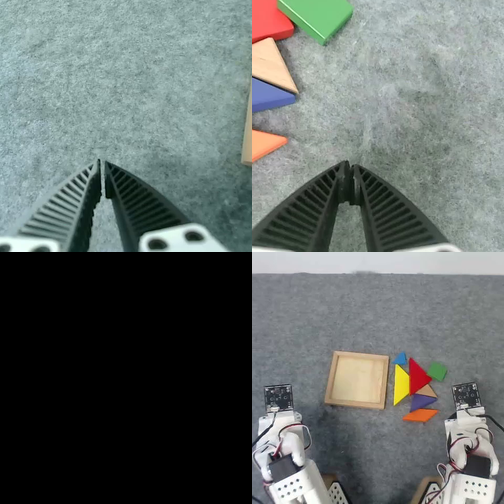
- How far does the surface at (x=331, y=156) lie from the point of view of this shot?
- 14.7 cm
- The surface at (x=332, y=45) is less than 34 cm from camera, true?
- Yes
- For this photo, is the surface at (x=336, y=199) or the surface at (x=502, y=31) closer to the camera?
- The surface at (x=336, y=199)
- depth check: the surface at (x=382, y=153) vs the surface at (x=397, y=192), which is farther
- The surface at (x=382, y=153)
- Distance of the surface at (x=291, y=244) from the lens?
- 7.7 cm
